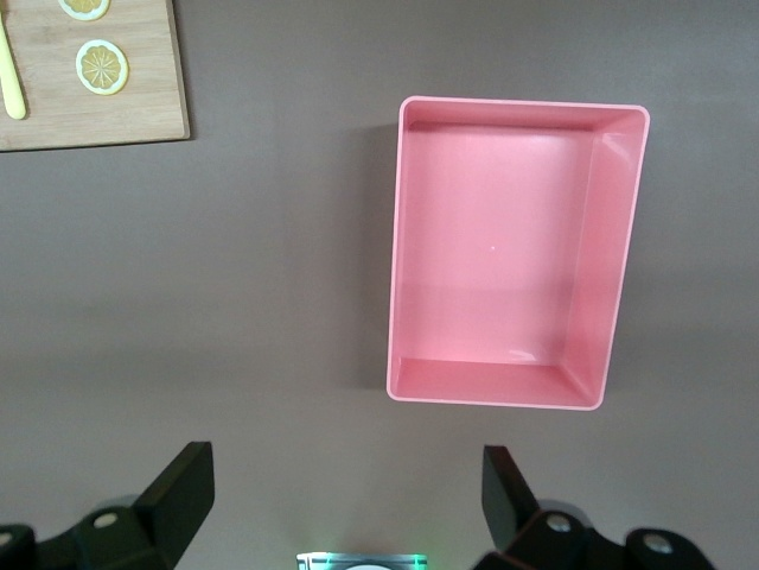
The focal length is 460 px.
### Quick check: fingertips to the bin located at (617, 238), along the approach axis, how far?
about 32.7 cm

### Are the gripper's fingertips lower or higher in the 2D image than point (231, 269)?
lower

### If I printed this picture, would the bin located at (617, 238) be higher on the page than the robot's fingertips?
yes

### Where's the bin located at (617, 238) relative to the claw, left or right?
right

